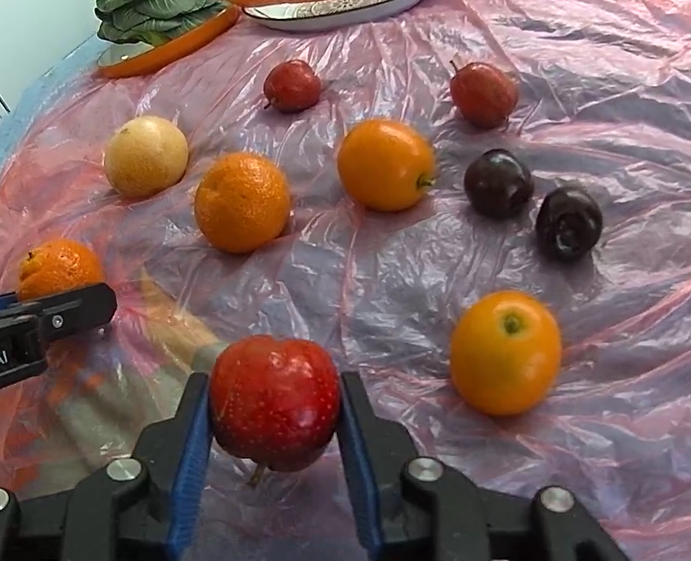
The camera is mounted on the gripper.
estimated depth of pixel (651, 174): 6.4 in.
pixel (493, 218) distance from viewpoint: 6.9 in.
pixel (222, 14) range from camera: 14.8 in.
